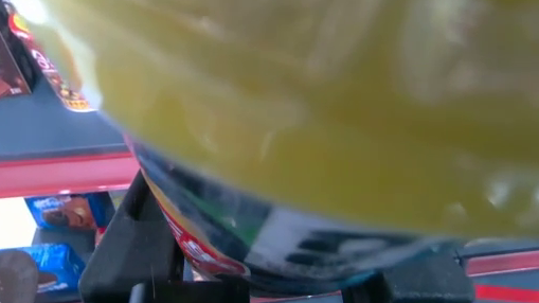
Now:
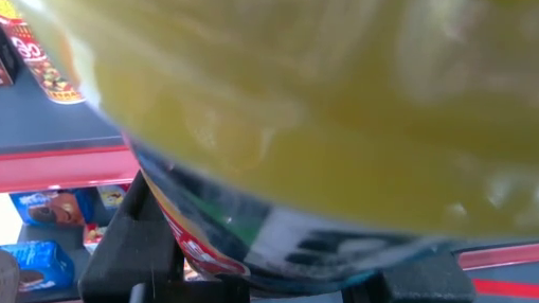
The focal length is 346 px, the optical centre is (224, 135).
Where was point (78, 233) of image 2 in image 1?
[91, 236]
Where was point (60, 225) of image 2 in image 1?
[73, 228]
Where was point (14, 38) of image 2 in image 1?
[33, 51]
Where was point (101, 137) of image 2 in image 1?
[114, 143]
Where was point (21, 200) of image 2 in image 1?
[35, 204]
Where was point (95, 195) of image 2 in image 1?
[107, 200]
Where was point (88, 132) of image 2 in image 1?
[102, 139]
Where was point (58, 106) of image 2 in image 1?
[74, 114]
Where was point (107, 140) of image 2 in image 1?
[117, 147]
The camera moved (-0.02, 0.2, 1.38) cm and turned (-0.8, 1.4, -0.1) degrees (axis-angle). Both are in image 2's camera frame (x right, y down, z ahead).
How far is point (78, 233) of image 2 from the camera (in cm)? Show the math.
Match in image 1: (91, 236)
Lens distortion: small
With the camera's turn undone = (91, 236) rotated by (0.8, -1.4, 0.1) degrees = (82, 231)
Disparity in x = 82 - 78 = 4 px, too small to triangulate
Estimated depth: about 74.1 cm
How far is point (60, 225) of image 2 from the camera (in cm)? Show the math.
Match in image 1: (73, 228)
Lens distortion: small
With the camera's turn undone = (73, 228) rotated by (0.8, -1.4, 0.1) degrees = (63, 224)
Disparity in x = 63 - 60 = 3 px, too small to triangulate
Estimated depth: about 75.2 cm
